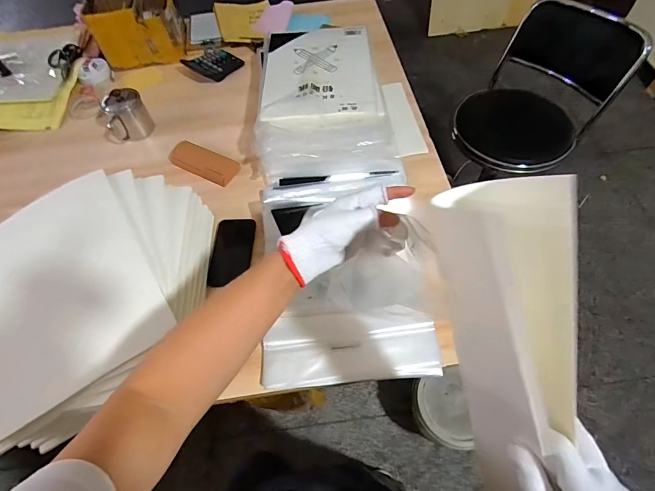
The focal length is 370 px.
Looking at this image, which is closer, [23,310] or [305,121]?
[23,310]

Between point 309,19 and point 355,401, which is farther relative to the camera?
point 355,401

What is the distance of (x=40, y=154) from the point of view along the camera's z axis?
0.96 meters

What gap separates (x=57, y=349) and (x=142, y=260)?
0.535ft

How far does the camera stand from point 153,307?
1.730 feet

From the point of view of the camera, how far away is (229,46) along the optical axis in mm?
1119

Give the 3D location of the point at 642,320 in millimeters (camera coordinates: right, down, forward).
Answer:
(1163, 277, 1358)

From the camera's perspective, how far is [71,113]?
98.9cm

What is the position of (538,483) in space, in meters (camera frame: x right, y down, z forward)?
(0.176, 0.198, 0.307)

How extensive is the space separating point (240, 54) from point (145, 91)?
0.30 metres

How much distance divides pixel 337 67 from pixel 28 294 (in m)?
0.80

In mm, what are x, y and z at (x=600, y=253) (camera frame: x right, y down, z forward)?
(1217, 37, 1644)

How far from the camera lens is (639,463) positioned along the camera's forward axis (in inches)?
43.07

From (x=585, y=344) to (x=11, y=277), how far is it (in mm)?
1836

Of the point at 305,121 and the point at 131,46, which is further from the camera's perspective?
the point at 131,46

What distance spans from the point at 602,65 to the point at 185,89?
3.859 ft

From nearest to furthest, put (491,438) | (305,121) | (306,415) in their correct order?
1. (491,438)
2. (305,121)
3. (306,415)

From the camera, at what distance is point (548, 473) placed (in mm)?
311

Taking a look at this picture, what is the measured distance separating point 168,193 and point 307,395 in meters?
0.60

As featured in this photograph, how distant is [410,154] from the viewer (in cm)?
84.2

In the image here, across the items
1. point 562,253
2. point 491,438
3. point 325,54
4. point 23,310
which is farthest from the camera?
point 325,54

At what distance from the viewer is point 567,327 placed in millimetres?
293

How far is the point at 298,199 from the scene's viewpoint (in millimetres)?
746
